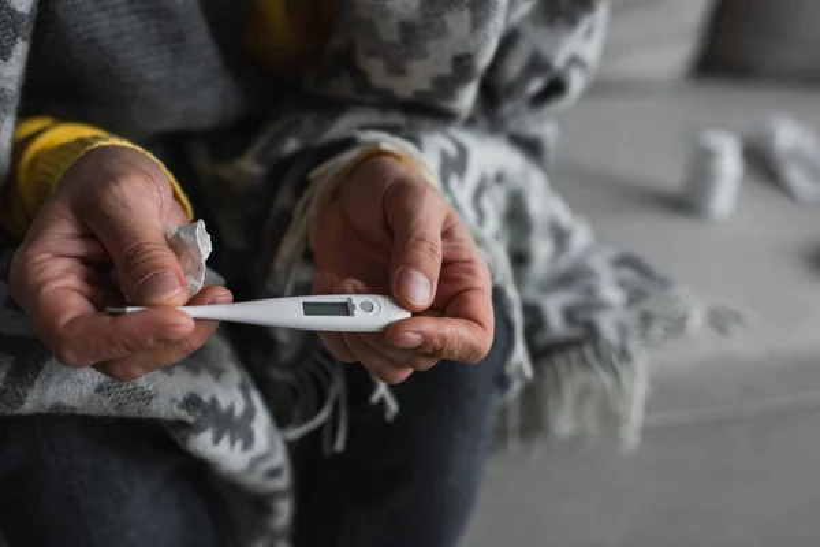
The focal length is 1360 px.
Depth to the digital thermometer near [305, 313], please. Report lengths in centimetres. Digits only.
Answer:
56.3
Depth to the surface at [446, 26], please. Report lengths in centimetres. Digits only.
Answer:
67.6
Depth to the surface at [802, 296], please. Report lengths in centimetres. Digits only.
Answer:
83.1
